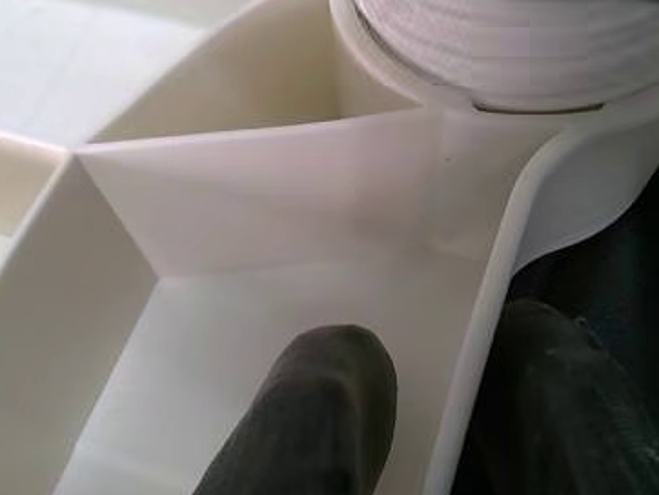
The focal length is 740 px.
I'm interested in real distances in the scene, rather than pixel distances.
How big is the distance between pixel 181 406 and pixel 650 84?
0.287 ft

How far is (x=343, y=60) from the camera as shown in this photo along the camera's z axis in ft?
0.355

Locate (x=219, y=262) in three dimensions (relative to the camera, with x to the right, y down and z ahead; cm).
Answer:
(-2.0, 0.3, 13.4)

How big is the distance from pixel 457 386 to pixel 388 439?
0.022 meters

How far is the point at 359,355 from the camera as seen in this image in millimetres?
84

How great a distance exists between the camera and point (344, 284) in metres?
0.129

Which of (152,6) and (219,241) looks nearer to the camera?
(219,241)

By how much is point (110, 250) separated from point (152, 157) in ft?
0.074

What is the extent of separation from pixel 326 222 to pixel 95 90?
74 millimetres

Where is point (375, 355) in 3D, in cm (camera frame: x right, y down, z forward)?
(0.6, 1.3, 8.9)

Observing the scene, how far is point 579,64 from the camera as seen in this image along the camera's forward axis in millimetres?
87

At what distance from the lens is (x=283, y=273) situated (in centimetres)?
13.3

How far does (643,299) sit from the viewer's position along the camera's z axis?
115 millimetres

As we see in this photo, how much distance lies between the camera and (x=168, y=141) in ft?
0.353

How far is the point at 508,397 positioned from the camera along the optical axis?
0.078 meters

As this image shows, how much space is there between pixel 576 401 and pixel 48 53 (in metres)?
0.149

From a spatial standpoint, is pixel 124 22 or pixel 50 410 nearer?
pixel 50 410

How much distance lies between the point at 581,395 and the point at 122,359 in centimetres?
8.8

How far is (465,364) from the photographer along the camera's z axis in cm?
7.2

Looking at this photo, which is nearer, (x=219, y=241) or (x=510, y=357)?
(x=510, y=357)

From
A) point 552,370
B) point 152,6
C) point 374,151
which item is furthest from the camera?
point 152,6

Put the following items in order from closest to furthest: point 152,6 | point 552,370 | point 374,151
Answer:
point 552,370, point 374,151, point 152,6

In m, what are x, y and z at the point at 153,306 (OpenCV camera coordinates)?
(-0.032, 0.011, 0.135)
